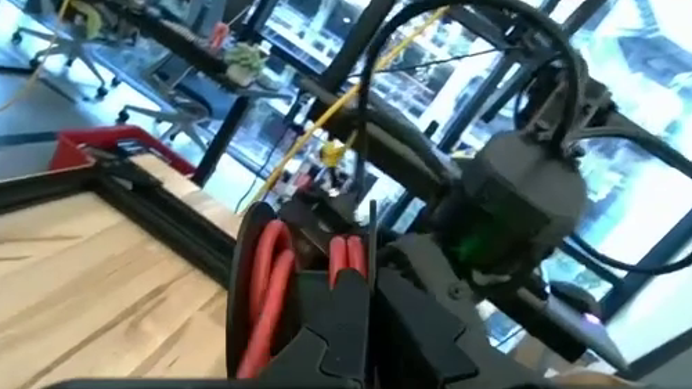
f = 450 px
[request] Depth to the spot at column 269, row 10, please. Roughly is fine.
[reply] Maybe 120 inches.
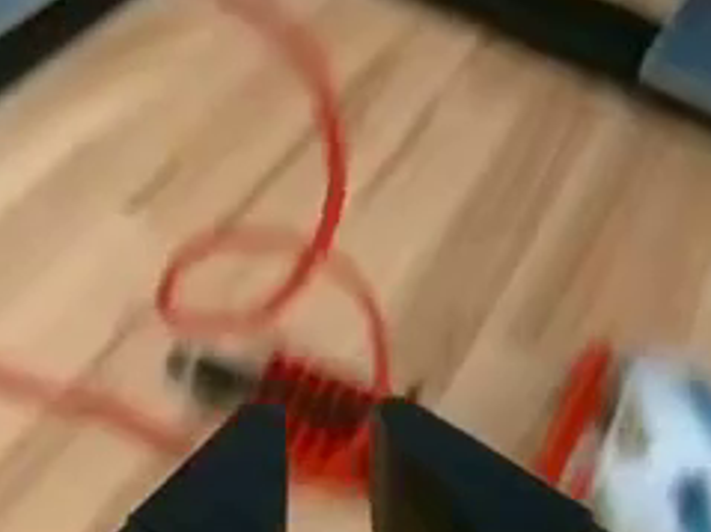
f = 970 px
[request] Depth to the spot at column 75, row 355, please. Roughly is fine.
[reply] Maybe 16 inches.
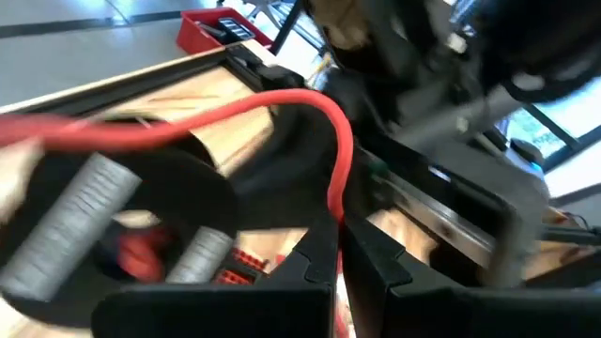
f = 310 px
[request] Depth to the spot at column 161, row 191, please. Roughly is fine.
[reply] Maybe 4 inches.
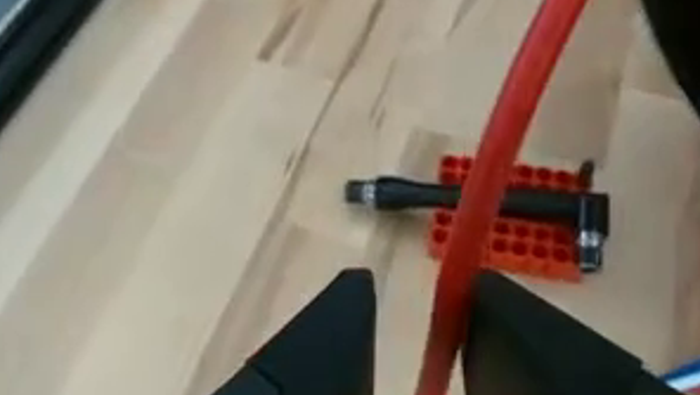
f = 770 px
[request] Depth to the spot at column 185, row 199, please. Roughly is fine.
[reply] Maybe 13 inches.
